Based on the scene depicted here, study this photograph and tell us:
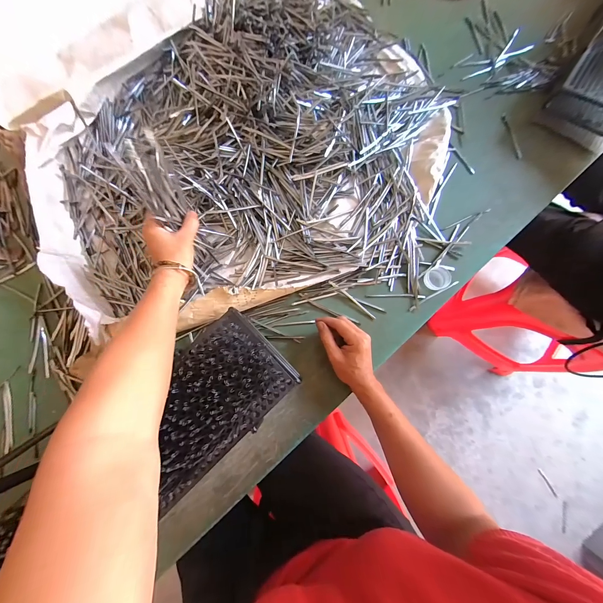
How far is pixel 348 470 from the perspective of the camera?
46.6 cm

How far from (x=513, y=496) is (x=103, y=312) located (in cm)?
143.3

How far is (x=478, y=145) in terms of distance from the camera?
1.743ft

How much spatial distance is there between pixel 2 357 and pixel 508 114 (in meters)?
1.077

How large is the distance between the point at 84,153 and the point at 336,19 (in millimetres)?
599

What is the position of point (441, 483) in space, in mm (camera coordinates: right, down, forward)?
(176, 228, 322)

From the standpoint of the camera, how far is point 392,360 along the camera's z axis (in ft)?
3.467

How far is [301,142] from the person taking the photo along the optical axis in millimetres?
466

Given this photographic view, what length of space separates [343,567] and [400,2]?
104.1 cm

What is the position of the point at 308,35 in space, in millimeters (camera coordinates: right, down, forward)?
(13, -494, 477)

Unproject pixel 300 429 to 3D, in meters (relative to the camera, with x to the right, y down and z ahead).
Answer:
(-0.002, 0.208, 0.419)

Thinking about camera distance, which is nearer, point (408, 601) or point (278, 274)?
point (408, 601)

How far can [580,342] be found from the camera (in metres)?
0.648

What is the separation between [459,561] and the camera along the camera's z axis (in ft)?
0.722

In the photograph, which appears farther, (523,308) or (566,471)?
(566,471)

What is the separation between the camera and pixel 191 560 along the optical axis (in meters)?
0.457

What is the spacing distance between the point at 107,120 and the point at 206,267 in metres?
0.378

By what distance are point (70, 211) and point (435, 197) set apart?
0.704m

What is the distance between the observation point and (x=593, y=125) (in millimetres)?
498

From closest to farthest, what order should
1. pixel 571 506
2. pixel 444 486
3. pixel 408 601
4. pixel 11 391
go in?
pixel 408 601
pixel 444 486
pixel 11 391
pixel 571 506

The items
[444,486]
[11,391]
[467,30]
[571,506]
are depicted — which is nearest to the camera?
[444,486]

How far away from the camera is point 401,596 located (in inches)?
8.42

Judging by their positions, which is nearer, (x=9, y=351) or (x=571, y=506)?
(x=9, y=351)
